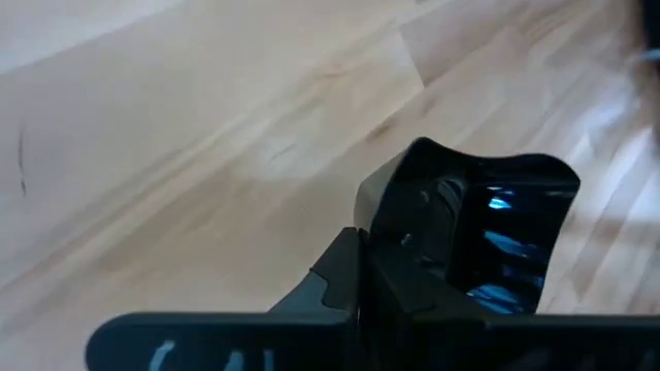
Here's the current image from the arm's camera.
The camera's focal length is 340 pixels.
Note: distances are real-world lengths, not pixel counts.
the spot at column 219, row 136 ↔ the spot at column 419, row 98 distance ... 12 cm
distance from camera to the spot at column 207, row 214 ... 14 cm
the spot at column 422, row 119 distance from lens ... 20 cm
